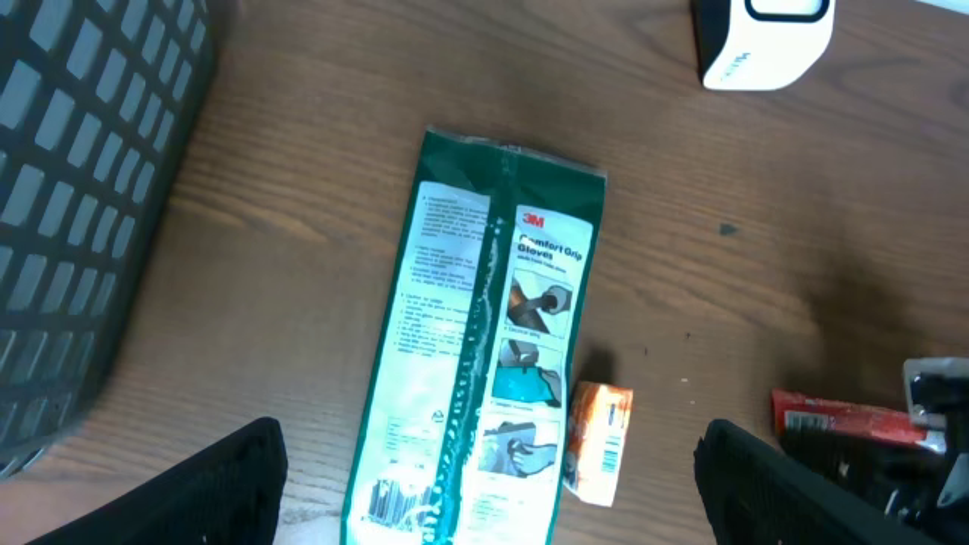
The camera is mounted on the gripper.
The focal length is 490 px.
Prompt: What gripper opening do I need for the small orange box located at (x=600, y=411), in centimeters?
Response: Probably around 3.6 centimeters.

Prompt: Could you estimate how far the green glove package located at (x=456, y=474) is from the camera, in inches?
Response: Depth: 12.2 inches.

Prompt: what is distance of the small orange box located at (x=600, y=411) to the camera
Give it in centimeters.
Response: Maybe 32.2 centimeters.

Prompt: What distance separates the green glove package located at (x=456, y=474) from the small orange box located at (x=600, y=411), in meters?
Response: Estimated: 0.101 meters.

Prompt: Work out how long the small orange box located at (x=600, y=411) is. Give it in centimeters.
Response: About 7.5 centimeters, I think.

